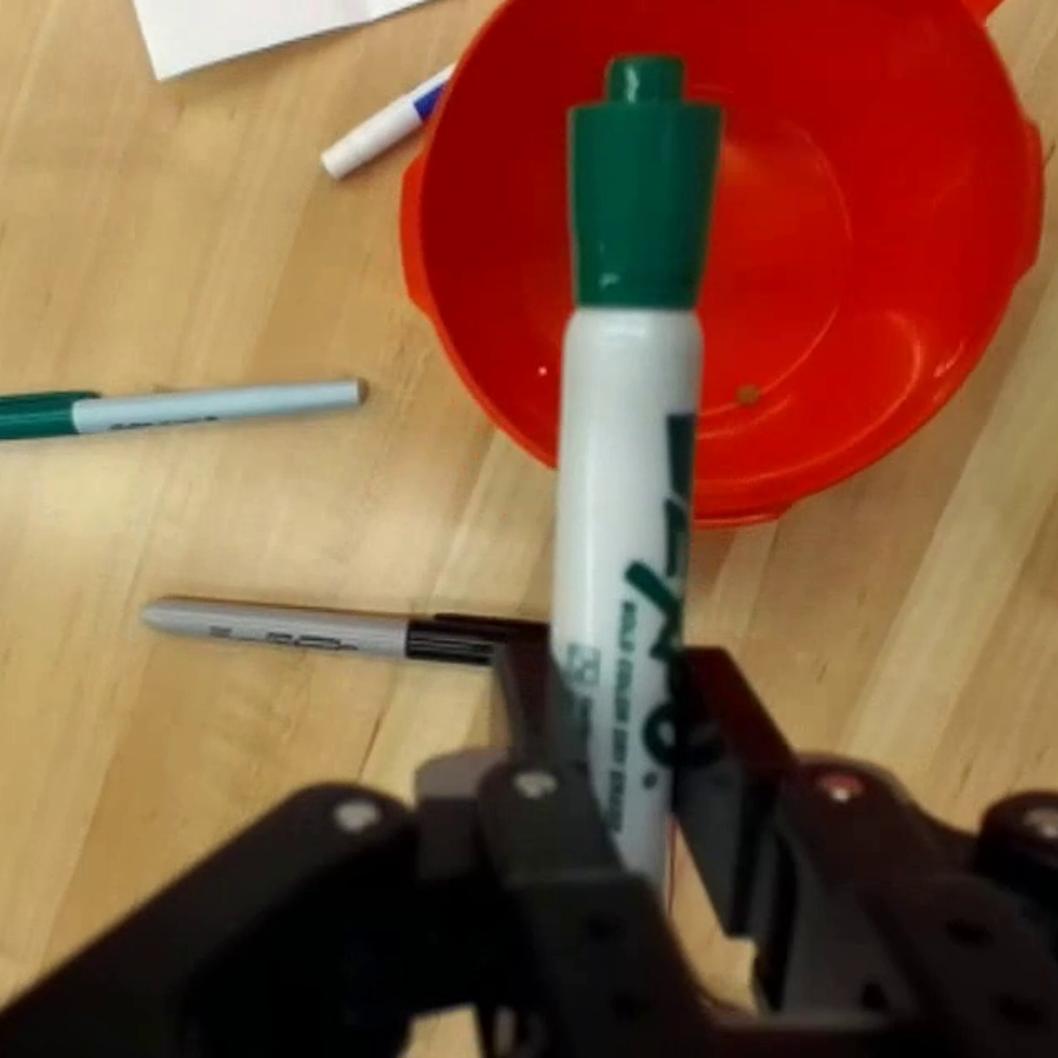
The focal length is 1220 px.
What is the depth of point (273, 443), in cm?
38.2
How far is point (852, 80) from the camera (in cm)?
32.0
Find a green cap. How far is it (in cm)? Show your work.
Location: (641, 135)
Edge pixels: (570, 178), (712, 183)
Size in pixels = √((712 − 570)² + (183 − 178)²) = 142 px
Physical size ≈ 1.7 cm
Depth = focal length × physical size ÷ size in pixels = 1220 × 1.7 ÷ 142 = 14.6 cm
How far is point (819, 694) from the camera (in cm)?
37.1
